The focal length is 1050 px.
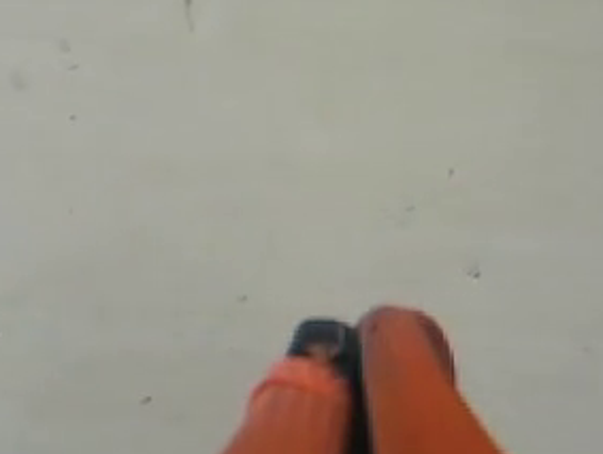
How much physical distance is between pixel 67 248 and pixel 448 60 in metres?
0.181

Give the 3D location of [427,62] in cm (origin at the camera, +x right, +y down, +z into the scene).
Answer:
(5.6, -7.3, 46.0)

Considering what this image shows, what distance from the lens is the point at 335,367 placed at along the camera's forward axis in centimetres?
10.3

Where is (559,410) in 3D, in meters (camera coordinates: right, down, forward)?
(0.093, 0.066, 0.385)

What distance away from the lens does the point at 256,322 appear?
40.5 centimetres

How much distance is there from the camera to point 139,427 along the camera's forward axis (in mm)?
388

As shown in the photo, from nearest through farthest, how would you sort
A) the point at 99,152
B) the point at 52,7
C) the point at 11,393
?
1. the point at 11,393
2. the point at 99,152
3. the point at 52,7

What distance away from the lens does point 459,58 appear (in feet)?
1.511

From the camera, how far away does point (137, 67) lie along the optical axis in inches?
18.29

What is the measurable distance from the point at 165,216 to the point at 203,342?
0.057 m

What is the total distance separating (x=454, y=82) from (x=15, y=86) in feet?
0.627

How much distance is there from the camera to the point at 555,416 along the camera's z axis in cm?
38.3

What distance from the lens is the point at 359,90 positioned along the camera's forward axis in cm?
45.4

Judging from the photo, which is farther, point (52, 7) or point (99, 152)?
point (52, 7)

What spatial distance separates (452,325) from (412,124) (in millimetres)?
92

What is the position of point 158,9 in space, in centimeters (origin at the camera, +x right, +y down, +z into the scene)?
(-6.6, -10.0, 48.0)

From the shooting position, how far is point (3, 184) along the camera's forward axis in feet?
1.436

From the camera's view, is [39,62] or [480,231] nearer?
[480,231]

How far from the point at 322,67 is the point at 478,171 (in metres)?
0.085

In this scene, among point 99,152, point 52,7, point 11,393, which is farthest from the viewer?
point 52,7

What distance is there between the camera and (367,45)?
18.33 inches

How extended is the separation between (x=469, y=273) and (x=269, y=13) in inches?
6.14
